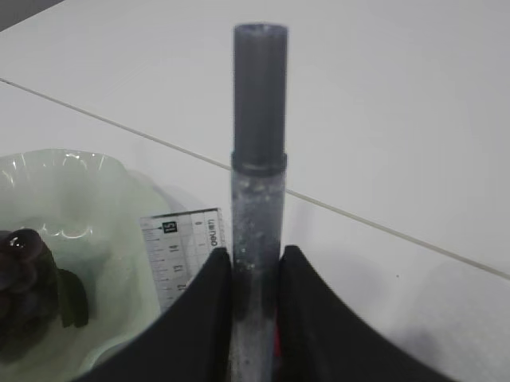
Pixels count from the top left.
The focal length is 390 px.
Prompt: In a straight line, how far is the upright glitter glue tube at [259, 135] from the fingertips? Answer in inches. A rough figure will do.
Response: 2 inches.

